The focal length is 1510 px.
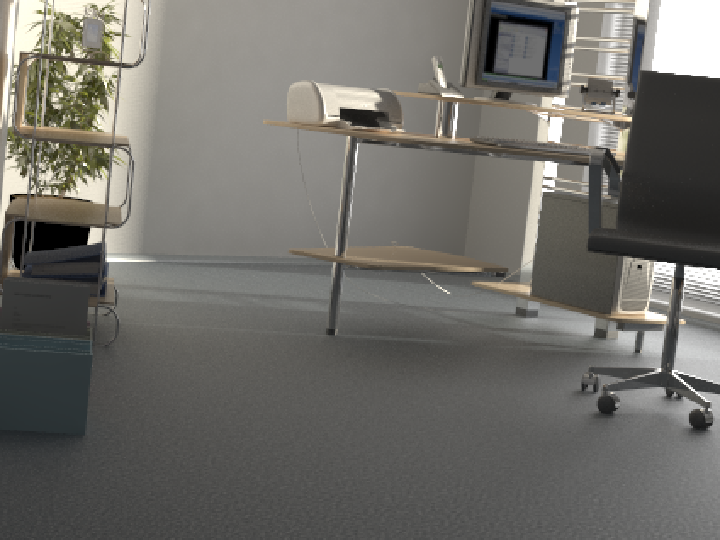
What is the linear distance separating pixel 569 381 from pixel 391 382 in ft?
2.31

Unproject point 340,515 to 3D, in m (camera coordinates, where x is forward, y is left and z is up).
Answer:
(3.14, 0.04, -0.51)

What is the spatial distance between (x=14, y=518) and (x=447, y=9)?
526 cm

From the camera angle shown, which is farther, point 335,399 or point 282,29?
point 282,29

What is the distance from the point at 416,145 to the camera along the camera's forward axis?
17.6ft

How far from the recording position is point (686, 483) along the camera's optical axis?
12.3 ft

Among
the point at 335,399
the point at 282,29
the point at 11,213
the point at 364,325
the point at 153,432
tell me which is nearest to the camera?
the point at 153,432

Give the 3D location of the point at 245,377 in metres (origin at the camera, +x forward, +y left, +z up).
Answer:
(4.46, 0.34, -0.32)

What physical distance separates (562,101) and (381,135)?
1.40m

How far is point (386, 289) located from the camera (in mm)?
6791

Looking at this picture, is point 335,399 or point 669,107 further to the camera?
point 669,107

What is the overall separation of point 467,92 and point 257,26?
136 cm

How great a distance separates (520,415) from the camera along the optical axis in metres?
4.36

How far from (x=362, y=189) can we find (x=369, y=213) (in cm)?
13

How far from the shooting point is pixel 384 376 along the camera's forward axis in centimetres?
473

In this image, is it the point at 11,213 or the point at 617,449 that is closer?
the point at 617,449

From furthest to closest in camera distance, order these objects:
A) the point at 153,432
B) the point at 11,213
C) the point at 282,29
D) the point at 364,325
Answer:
the point at 282,29
the point at 364,325
the point at 11,213
the point at 153,432

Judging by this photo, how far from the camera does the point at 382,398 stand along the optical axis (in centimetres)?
439

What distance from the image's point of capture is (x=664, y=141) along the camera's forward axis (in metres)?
4.84

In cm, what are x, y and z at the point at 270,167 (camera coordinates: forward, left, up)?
(719, 43, 49)

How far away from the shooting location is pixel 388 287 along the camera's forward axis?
6.86 m

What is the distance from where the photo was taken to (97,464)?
10.9 ft

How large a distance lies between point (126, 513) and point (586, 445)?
1.51m
